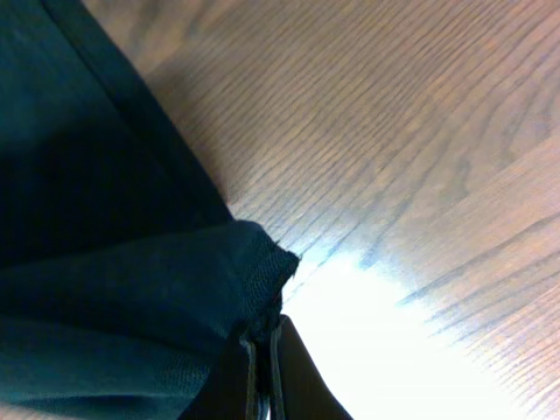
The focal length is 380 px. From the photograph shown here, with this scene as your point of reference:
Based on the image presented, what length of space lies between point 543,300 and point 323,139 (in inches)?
7.80

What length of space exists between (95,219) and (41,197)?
3.3 cm

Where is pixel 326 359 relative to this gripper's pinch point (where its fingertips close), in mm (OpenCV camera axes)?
(37, 71, 174)

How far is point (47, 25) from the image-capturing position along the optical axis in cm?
19.8

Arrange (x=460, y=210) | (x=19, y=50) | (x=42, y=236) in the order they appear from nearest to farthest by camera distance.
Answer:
1. (x=19, y=50)
2. (x=42, y=236)
3. (x=460, y=210)

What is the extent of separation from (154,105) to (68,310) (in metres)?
0.128

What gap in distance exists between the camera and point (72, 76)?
8.07 inches

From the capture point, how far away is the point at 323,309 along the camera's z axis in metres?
0.260

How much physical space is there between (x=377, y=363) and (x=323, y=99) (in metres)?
0.187

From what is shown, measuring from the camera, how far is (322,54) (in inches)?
8.69

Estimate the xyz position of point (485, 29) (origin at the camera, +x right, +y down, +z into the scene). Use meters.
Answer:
(0.122, -0.107, 0.228)

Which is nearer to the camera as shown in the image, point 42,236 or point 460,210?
point 42,236

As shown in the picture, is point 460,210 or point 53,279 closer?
point 53,279

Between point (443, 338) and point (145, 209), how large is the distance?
22.5 cm

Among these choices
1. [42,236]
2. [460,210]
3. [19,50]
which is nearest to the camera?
[19,50]

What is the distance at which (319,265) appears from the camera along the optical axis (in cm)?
25.2

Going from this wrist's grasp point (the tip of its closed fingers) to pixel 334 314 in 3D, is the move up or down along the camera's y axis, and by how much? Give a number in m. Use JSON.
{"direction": "down", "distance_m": 0.037}

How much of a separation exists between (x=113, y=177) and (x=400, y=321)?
0.213m

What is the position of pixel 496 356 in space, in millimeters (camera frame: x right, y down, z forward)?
(159, 107, 284)

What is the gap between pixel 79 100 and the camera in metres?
0.209

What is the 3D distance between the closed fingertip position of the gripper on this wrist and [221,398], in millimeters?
36

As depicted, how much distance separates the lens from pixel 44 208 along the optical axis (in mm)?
219

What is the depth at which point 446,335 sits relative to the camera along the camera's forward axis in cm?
27.5

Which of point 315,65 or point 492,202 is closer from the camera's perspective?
point 315,65

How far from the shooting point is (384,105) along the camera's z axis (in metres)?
0.232

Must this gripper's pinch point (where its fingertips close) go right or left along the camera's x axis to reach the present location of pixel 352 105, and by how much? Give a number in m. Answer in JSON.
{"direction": "right", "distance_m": 0.049}

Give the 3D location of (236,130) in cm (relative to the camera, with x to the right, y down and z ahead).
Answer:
(-2.6, -4.8, 22.5)
